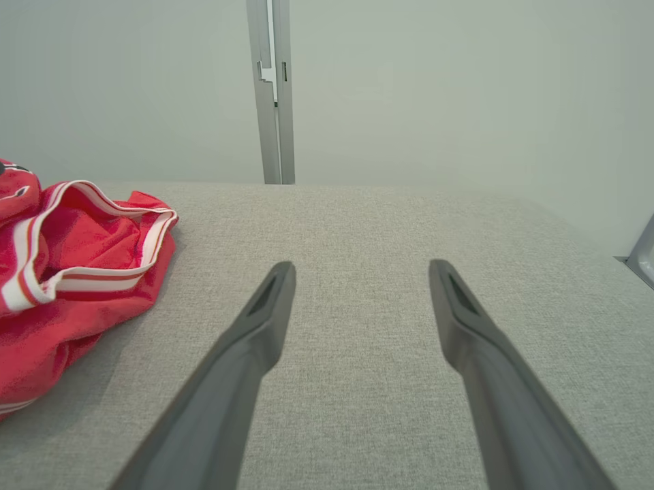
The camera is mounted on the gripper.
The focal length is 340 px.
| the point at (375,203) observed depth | 41.5 centimeters. |
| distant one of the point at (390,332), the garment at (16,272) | The point at (390,332). |
